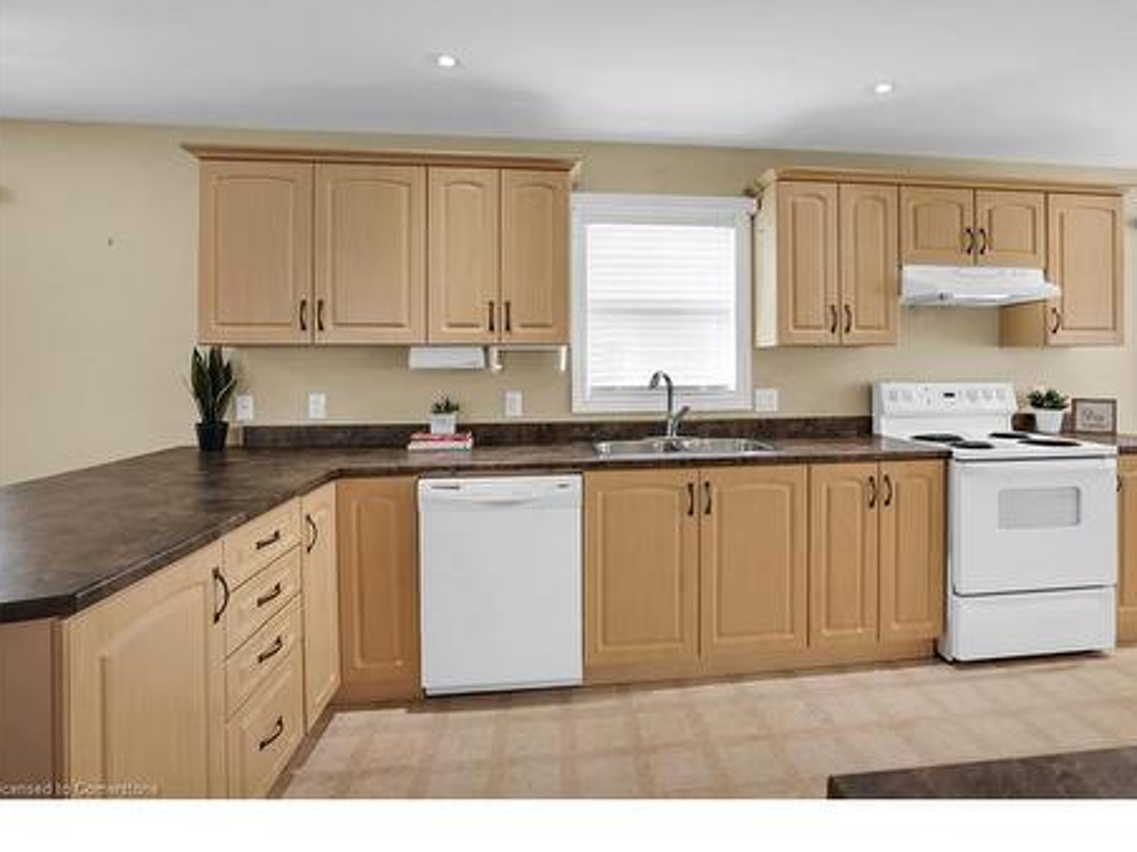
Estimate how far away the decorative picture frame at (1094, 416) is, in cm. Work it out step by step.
Edge pixels: (1071, 416), (1117, 416)
Actual size ≈ 24.6 cm
Size in the image = 1117 − 1071 = 46 px
Focal length ≈ 640 px
Distance = focal length × actual size ÷ size in the image = 640 × 24.6 ÷ 46 = 342.3 cm
